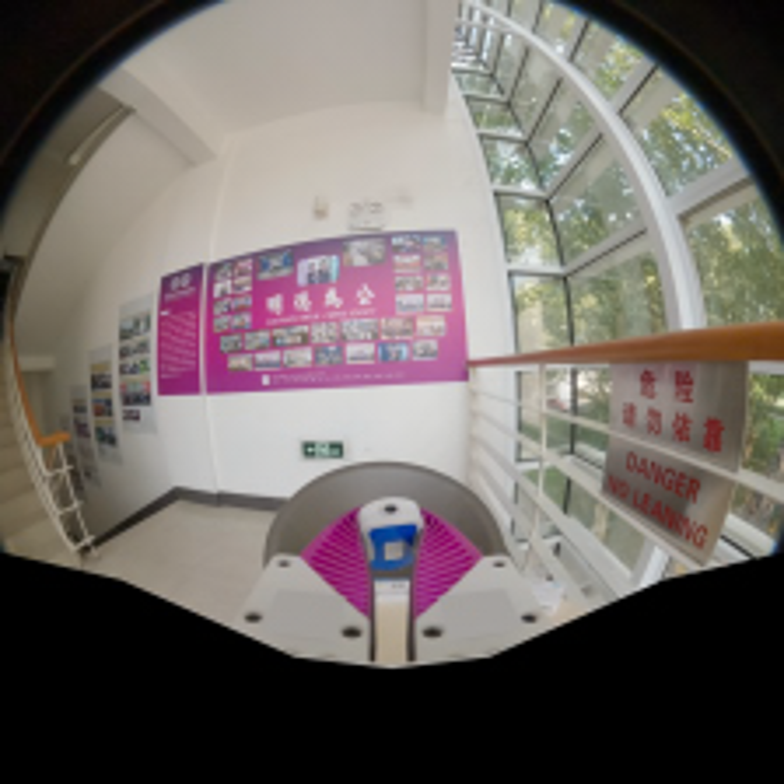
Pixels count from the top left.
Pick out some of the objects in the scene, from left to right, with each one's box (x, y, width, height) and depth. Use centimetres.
1. purple photo display board: [158, 266, 45, 130], 229.8 cm
2. purple photo display board: [206, 231, 263, 161], 224.9 cm
3. green exit sign: [301, 441, 42, 17], 236.8 cm
4. white metal railing: [469, 364, 315, 248], 229.7 cm
5. glass window: [480, 140, 59, 49], 217.1 cm
6. glass window: [497, 196, 63, 70], 223.3 cm
7. glass window: [553, 144, 87, 118], 153.2 cm
8. glass window: [567, 238, 101, 105], 159.2 cm
9. glass window: [567, 483, 77, 87], 208.0 cm

